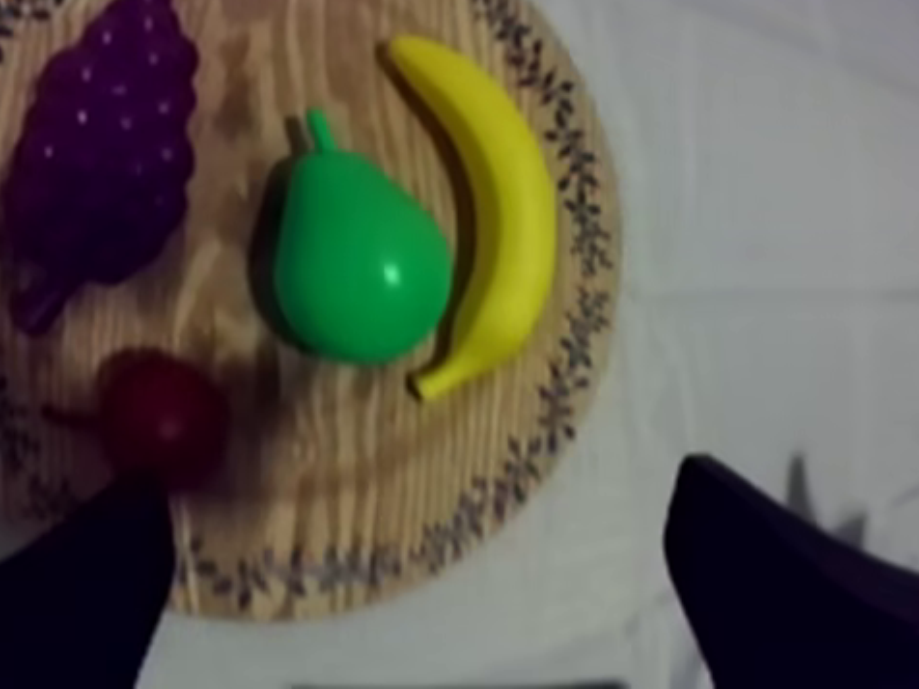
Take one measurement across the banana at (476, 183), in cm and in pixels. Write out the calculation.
Physical size ~ 13.6 cm
Endpoints: (467, 59), (490, 371)
Size in pixels = sqrt((490 - 467)**2 + (371 - 59)**2) = 313 px
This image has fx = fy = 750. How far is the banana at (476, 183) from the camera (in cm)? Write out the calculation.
Depth = focal length * physical size / size in pixels = 750 * 13.6 / 313 = 32.6 cm
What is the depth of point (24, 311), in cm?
23.6
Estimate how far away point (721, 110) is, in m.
0.425
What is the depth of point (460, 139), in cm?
31.7
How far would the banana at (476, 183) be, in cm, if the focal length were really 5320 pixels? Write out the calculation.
Depth = focal length * physical size / size in pixels = 5320 * 13.6 / 313 = 231.2 cm
